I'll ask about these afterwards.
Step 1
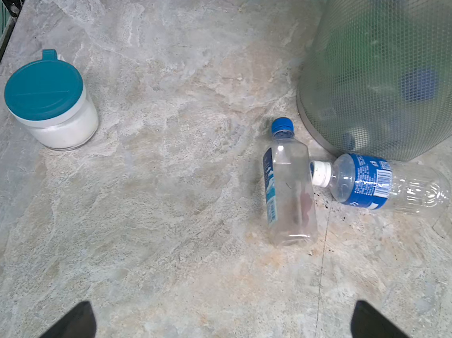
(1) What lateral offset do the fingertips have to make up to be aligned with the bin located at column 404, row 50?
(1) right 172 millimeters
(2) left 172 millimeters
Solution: 1
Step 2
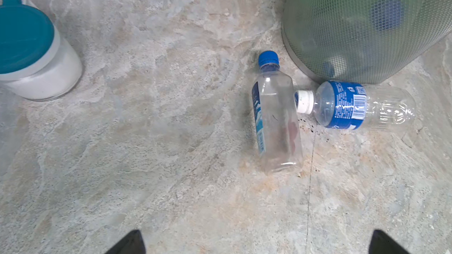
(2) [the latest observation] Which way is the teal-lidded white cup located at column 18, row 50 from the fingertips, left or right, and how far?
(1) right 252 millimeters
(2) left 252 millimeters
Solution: 2
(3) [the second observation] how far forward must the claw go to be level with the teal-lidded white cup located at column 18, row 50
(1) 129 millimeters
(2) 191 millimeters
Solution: 2
